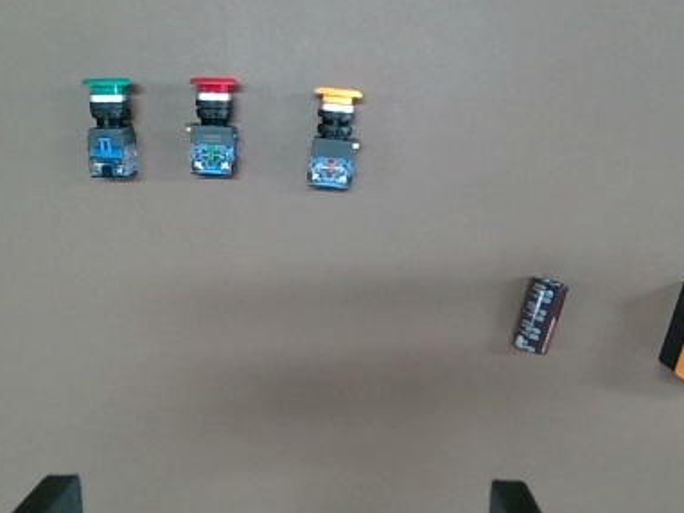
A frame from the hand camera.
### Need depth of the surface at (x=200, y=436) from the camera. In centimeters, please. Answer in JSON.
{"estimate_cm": 62.6}

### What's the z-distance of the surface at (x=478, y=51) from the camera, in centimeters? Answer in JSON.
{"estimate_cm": 56.9}

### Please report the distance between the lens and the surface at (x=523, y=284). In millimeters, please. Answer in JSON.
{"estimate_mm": 604}

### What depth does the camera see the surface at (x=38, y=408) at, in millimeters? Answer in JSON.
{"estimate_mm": 620}

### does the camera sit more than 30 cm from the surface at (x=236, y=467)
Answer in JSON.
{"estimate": true}

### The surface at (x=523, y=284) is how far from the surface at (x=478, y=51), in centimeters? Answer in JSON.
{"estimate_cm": 20.1}

